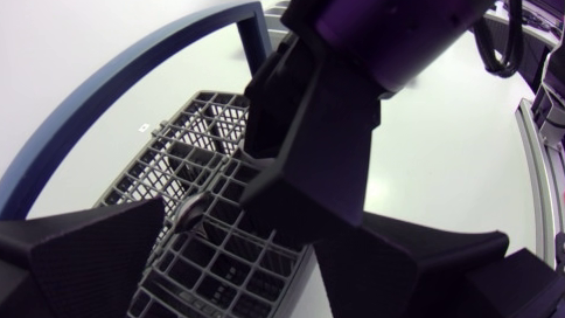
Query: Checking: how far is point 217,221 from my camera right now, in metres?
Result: 0.146
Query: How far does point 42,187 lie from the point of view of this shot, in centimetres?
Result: 5.4
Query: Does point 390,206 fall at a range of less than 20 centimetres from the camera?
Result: Nope.
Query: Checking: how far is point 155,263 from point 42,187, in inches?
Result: 3.4
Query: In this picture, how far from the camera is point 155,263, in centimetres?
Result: 12.6
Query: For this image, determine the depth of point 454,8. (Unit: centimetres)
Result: 5.9
